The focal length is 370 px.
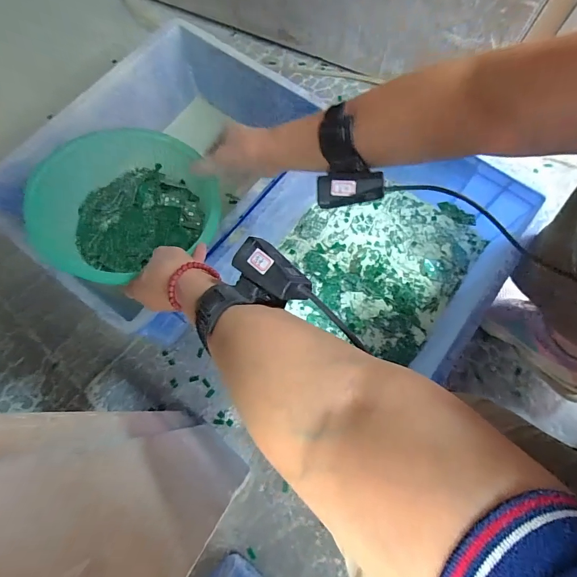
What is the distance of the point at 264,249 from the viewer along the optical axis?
0.309m

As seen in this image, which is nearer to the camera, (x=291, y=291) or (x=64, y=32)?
(x=291, y=291)

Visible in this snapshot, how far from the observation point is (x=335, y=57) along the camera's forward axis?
2.696 feet

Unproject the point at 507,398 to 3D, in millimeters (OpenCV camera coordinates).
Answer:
(369, 185, 622)

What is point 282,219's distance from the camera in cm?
63.7

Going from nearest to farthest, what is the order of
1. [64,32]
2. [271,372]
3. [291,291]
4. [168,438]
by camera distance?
1. [271,372]
2. [291,291]
3. [168,438]
4. [64,32]

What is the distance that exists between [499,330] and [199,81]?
733 mm

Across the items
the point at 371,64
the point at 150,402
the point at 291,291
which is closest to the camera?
the point at 291,291

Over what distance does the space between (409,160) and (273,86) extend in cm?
36.7

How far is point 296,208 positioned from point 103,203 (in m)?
0.312

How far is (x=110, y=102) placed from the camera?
67.3 centimetres

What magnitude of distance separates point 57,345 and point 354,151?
1.988 feet

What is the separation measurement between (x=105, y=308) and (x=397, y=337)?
1.498 ft

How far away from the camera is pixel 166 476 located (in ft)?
0.991

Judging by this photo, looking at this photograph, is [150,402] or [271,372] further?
[150,402]

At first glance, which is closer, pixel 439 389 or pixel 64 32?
pixel 439 389

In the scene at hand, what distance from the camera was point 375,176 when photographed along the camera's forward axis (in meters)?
0.376

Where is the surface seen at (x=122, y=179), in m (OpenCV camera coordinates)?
(-0.238, -0.156, 0.527)

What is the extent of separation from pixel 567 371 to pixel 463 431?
52.8cm

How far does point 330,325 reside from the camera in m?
0.639

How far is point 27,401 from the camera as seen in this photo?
2.046 ft

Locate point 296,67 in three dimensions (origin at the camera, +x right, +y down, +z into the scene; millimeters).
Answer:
(19, -508, 849)

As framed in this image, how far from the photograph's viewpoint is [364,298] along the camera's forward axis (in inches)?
25.17
